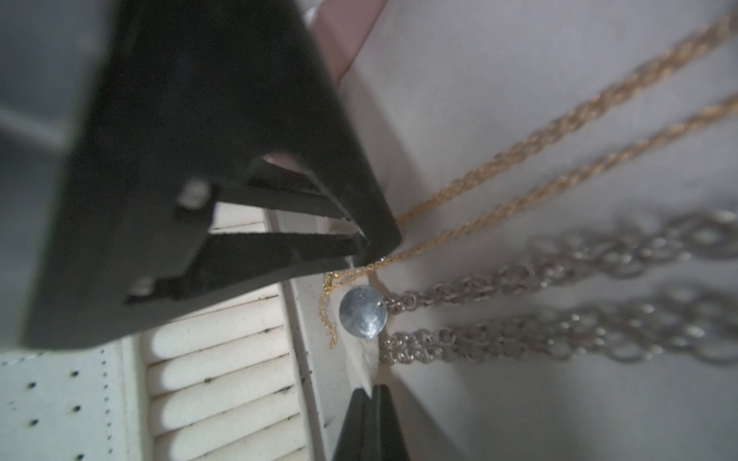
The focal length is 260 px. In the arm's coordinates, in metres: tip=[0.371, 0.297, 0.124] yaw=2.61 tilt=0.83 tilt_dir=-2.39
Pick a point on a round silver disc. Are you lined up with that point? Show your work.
Round silver disc: at (363, 312)
Going straight down, the gripper lands at: (352, 382)
Offset right in the picture ≈ -0.004 m
Offset up in the picture ≈ 0.026 m
Picture right, in the arm's axes = (cos(yaw), sin(yaw)) = (cos(2.61), sin(2.61)) = (-0.862, 0.507)
Picture up, in the arm's axes = (-sin(yaw), cos(yaw)) = (-0.507, -0.862)
Move = offset right · picture right + offset up · picture up = -0.004 · (-0.862, 0.507) + 0.026 · (-0.507, -0.862) = (-0.010, -0.024) m
New position = tip + move = (0.371, 0.297) + (-0.010, -0.024) = (0.361, 0.273) m
Distance to move = √((-0.010)² + (-0.024)²) = 0.026 m
Lined up (within 0.02 m)? 0.026 ≥ 0.02, so no
